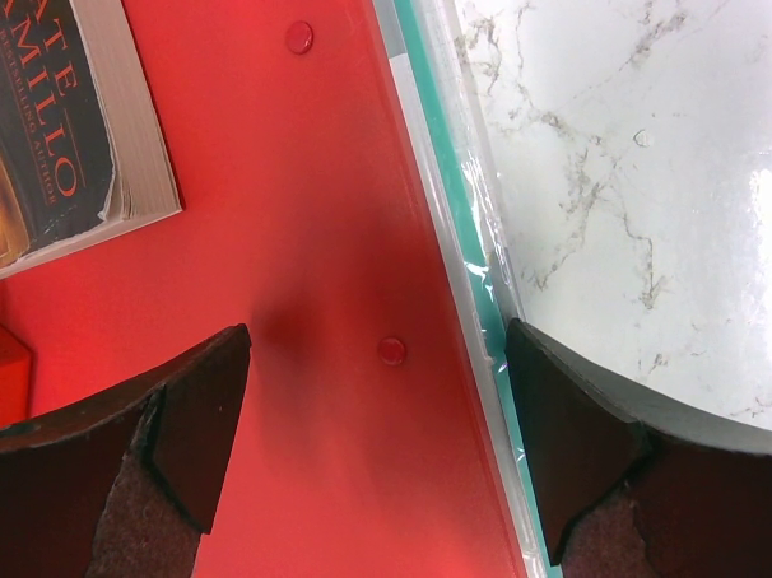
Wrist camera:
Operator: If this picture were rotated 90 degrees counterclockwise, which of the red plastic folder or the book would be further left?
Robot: the book
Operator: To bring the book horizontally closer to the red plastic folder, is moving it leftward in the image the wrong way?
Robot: yes
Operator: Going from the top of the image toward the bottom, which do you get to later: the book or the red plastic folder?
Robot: the red plastic folder
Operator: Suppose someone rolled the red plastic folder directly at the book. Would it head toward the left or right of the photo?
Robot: left
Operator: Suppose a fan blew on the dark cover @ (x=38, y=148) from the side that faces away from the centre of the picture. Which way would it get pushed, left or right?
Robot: right
